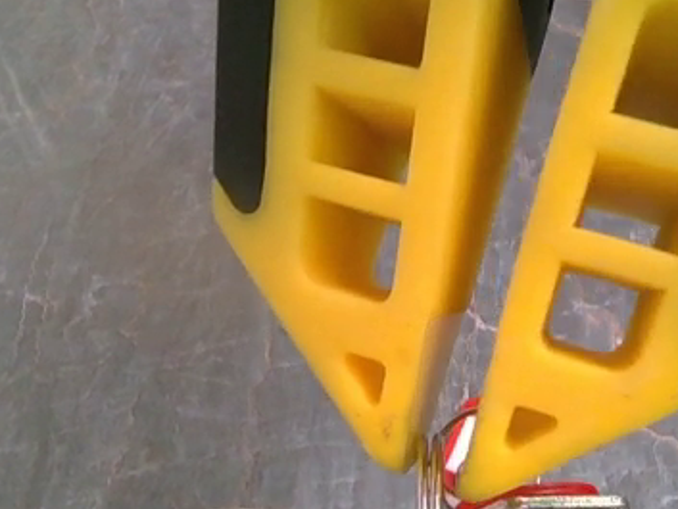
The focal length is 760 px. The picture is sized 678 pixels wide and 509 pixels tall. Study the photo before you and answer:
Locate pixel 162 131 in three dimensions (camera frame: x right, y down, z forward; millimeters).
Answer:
(-107, -75, 483)

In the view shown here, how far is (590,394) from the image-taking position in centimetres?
7.4

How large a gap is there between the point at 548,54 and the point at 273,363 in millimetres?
304

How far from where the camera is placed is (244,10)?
7.7 centimetres

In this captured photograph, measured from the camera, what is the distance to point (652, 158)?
0.065m

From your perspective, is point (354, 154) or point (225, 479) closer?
point (354, 154)

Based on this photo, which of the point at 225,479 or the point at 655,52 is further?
the point at 225,479

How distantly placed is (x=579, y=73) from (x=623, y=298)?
0.311m

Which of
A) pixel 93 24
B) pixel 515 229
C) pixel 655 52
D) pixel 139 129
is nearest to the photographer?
pixel 655 52

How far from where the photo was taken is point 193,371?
0.346m

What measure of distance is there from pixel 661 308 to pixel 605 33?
0.026m

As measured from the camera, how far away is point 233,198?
84mm

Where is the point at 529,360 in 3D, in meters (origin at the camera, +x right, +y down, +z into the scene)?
(0.020, 0.011, 0.076)

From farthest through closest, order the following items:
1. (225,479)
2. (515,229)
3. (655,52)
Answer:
(515,229) > (225,479) > (655,52)

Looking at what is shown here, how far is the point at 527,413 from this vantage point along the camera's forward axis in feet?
0.264

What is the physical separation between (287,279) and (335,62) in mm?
24

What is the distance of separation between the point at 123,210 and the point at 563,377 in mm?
385

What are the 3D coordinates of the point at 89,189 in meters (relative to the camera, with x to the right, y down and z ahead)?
(-0.140, -0.036, 0.447)

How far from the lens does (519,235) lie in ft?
1.281

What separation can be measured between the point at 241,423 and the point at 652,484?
0.171 meters

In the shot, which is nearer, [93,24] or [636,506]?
[636,506]

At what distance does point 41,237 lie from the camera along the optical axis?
0.421 metres

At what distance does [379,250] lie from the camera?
0.090 m
